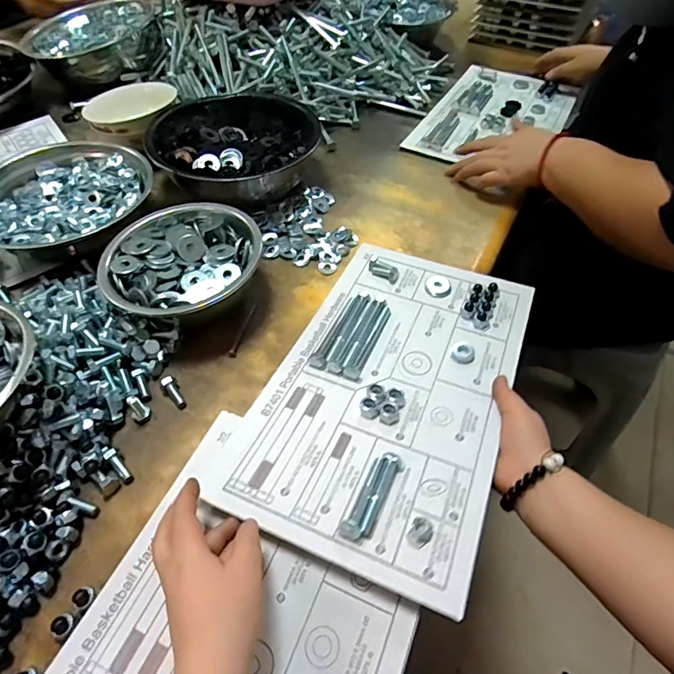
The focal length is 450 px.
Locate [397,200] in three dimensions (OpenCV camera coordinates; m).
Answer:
(0.090, -0.204, 0.679)

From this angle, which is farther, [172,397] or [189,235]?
[189,235]

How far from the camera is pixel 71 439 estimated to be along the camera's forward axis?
1.335 feet

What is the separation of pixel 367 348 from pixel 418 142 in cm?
45.4

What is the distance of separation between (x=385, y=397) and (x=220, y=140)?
0.465 metres

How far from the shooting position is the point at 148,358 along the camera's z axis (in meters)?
0.478

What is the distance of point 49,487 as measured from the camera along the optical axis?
0.383 meters

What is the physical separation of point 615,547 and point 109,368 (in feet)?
1.547

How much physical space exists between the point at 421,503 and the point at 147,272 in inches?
14.52

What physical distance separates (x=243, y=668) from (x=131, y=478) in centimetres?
20.9

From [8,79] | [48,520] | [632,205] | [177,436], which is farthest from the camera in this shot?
[8,79]

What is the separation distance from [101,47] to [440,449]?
936 mm

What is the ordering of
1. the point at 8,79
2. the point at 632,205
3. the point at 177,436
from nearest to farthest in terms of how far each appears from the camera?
the point at 177,436, the point at 632,205, the point at 8,79

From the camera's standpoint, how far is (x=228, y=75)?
0.825 m

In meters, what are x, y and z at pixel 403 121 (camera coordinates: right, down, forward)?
(0.123, -0.397, 0.835)

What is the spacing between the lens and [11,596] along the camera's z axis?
1.107 ft

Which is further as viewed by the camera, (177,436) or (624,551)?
(177,436)

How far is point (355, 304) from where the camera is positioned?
0.527 metres

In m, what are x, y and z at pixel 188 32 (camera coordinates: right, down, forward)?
(-0.277, -0.567, 0.847)

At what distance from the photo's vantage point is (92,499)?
1.297 ft

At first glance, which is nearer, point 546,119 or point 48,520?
point 48,520

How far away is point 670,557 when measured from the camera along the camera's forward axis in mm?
326

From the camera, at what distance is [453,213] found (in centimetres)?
65.6
